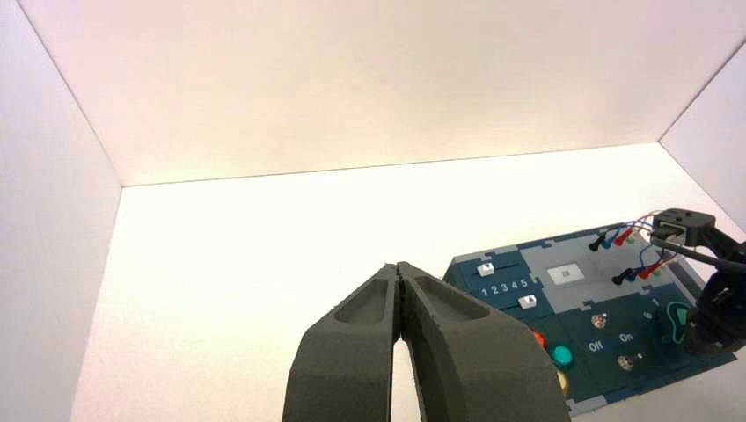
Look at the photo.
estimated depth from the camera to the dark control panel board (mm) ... 466
